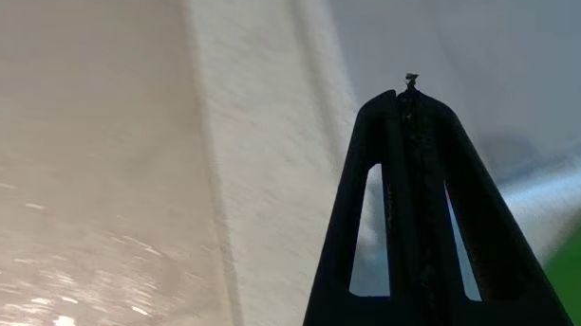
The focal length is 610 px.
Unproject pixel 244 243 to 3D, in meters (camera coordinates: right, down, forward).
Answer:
(-0.030, 0.053, 0.420)

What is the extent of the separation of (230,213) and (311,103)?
0.319 feet

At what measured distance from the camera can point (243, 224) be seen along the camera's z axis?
42.2 cm

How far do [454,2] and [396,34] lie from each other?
57 millimetres

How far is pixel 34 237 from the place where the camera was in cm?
40.5

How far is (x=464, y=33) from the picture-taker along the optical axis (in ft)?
1.490

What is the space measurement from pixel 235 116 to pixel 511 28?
0.222 m

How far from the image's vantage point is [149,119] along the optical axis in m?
0.427

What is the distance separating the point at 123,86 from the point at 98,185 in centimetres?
7.0

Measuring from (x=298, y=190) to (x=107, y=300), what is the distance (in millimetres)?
141

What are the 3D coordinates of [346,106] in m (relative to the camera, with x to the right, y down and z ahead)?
(0.040, -0.041, 0.433)

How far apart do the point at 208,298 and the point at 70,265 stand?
0.291 feet

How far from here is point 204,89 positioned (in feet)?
1.436

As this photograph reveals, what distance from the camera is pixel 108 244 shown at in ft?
1.340

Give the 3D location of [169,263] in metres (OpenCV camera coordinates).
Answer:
(-0.078, 0.065, 0.409)

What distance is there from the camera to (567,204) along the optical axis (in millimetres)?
410

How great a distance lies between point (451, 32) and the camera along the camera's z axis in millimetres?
454

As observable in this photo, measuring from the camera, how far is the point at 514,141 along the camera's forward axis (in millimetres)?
432
